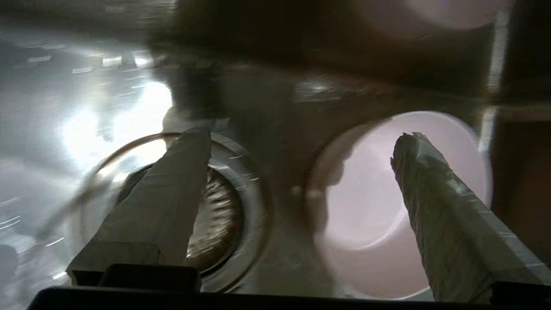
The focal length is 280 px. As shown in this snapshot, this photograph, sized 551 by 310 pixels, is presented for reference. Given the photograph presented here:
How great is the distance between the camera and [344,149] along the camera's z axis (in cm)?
21.0

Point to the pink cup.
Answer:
[366,207]

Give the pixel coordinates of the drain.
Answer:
[215,215]

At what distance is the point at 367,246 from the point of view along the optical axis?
0.23 metres

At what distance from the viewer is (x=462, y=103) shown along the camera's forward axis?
232mm
